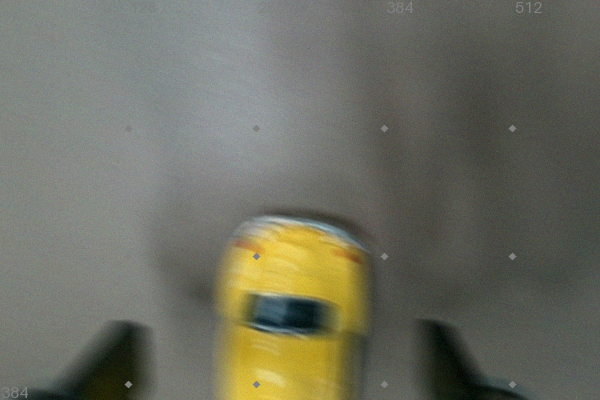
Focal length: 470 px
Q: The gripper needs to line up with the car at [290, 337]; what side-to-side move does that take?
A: 3 mm right
